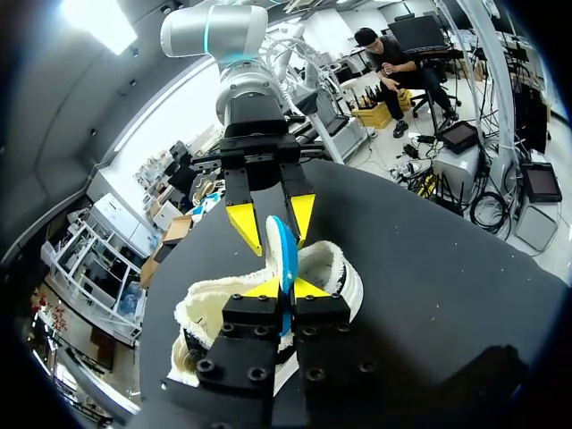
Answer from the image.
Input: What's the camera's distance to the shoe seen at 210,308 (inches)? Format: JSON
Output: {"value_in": 5.0}
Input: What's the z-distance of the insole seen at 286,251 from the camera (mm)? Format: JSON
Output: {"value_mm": 103}
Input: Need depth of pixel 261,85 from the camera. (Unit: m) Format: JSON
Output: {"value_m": 0.206}
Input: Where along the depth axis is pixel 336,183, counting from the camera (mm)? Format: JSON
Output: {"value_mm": 292}
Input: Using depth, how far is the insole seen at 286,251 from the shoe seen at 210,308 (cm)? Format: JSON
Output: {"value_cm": 8.7}
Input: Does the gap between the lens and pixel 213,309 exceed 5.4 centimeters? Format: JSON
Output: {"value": true}
